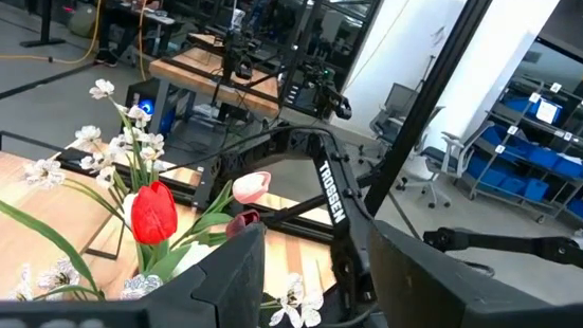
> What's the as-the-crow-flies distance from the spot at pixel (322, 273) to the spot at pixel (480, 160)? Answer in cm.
513.3 centimeters
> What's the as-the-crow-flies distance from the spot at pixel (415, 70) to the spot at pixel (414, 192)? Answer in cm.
180.4 centimeters
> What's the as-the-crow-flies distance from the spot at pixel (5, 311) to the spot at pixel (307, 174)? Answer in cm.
363.3 centimeters
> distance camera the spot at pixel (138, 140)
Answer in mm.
449 millimeters
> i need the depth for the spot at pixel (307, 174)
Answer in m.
3.660 meters
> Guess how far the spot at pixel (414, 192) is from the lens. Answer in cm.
441.8 centimeters
